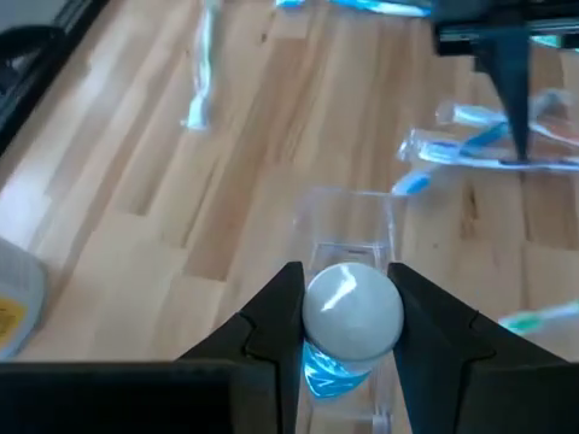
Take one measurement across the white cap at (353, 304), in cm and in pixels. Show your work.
True size: about 2.1 cm
Edges: (353, 263), (353, 361)
Size in pixels = 361 - 263 = 98 px
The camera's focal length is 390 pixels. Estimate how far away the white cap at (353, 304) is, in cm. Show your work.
Distance = focal length * true size / size in pixels = 390 * 2.1 / 98 = 8.4 cm
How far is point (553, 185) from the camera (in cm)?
31.9
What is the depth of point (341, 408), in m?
0.260
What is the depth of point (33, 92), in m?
0.417
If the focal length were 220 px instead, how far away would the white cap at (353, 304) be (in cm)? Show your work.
Distance = focal length * true size / size in pixels = 220 * 2.1 / 98 = 4.7 cm
